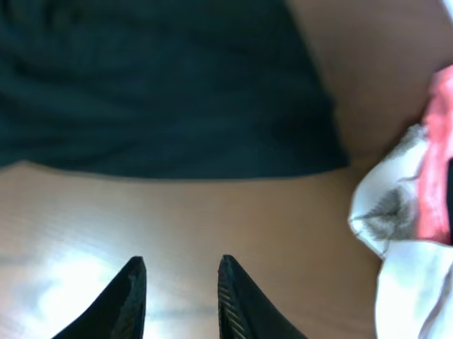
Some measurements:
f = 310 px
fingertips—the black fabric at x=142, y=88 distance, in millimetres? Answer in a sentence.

The fingertips are 272 millimeters from the black fabric at x=142, y=88.

